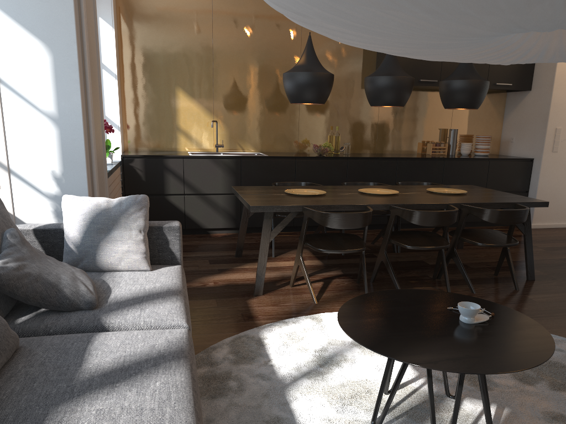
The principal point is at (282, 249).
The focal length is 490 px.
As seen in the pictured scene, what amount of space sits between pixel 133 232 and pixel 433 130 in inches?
199

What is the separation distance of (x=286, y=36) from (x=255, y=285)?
11.9ft

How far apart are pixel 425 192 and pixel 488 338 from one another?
2681 millimetres

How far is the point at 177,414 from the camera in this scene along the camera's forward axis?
144cm

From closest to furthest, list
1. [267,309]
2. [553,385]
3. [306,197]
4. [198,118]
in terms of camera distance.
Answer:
1. [553,385]
2. [267,309]
3. [306,197]
4. [198,118]

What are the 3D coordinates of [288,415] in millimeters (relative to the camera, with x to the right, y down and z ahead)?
(23, 737, 2150)

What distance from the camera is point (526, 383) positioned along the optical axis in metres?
2.48

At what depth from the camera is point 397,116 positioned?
6.46 metres

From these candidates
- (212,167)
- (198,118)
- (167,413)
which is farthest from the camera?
(198,118)

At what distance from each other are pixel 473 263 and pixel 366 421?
3.00 metres

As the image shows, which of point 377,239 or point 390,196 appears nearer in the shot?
point 390,196

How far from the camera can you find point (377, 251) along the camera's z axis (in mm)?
5017

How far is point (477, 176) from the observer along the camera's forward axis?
615 cm

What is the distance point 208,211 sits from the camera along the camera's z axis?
5.50 m

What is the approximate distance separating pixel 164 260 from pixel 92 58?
167 centimetres

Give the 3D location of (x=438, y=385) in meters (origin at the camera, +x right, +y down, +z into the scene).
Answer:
(0.78, 0.68, 2.44)

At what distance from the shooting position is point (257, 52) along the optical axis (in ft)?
19.2

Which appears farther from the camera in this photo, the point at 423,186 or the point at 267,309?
the point at 423,186

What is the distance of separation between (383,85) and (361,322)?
253cm

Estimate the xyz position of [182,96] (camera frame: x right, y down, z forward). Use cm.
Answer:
(-120, -180, 580)

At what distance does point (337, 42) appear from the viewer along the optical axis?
6.04 m

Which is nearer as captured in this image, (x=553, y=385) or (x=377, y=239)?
(x=553, y=385)

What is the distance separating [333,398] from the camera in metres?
2.30
